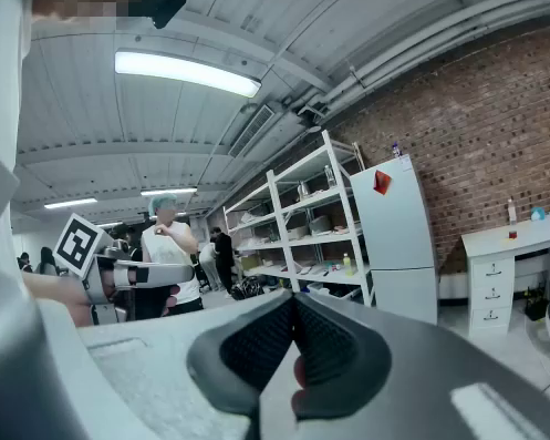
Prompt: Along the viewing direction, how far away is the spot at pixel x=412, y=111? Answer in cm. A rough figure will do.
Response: 121cm

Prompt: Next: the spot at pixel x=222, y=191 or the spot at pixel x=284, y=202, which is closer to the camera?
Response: the spot at pixel x=284, y=202

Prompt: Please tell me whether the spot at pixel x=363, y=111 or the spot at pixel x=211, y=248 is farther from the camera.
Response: the spot at pixel x=211, y=248

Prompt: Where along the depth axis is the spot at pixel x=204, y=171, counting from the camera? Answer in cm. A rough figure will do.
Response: 373cm

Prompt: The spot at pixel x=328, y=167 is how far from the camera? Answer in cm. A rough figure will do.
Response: 147cm

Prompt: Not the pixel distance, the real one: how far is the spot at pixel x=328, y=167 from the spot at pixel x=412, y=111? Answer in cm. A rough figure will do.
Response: 116cm

